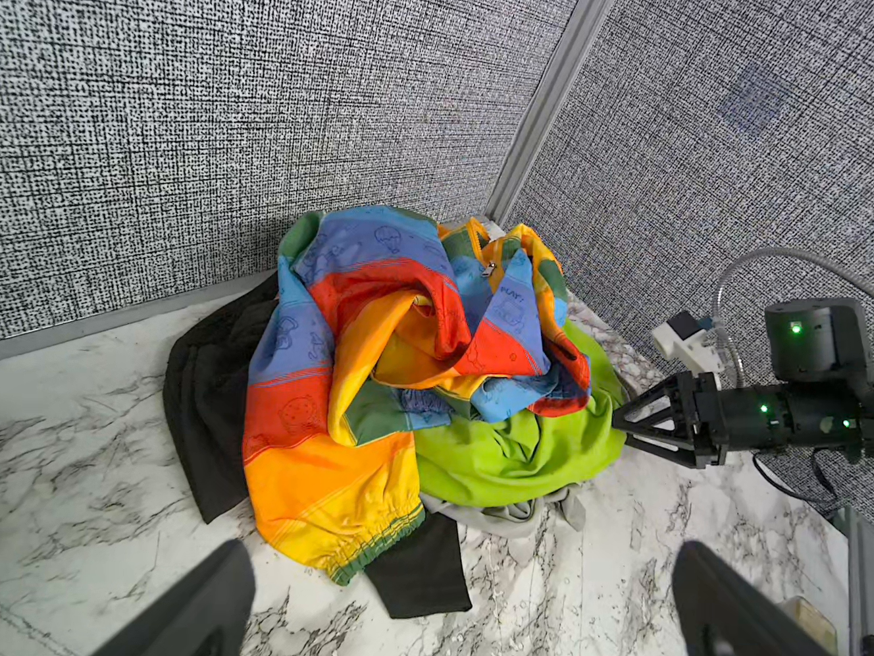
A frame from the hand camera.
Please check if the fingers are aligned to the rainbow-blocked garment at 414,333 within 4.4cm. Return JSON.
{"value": false}
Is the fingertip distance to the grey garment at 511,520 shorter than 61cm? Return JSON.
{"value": true}
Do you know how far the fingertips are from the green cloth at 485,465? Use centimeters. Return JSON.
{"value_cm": 28.6}
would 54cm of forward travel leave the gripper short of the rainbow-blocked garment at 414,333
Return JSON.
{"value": false}
